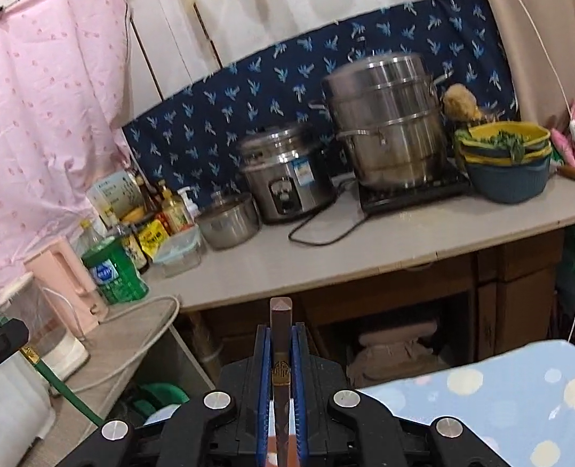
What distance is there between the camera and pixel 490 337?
0.79m

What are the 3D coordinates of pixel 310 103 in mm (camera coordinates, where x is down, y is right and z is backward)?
(-434, 76, -1045)

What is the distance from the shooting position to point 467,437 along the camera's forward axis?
0.05 metres

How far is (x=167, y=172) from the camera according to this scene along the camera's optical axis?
1265 millimetres

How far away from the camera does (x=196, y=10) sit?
104.0 centimetres

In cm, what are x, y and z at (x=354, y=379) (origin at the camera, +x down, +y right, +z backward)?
(50.8, 23.7, -106.2)

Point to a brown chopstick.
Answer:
[281,403]

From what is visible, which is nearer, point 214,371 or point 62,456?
point 62,456

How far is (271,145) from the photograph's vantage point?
87.5 cm

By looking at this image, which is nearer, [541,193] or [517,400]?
[517,400]

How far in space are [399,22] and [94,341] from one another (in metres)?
1.26

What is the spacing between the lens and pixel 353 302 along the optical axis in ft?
2.48

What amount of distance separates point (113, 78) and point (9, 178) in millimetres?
614

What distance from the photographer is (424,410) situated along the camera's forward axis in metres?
0.33

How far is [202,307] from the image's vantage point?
0.71 m

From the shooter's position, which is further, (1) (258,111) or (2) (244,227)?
(1) (258,111)

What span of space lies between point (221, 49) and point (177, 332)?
3.296 ft

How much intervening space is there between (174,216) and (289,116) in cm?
52.1
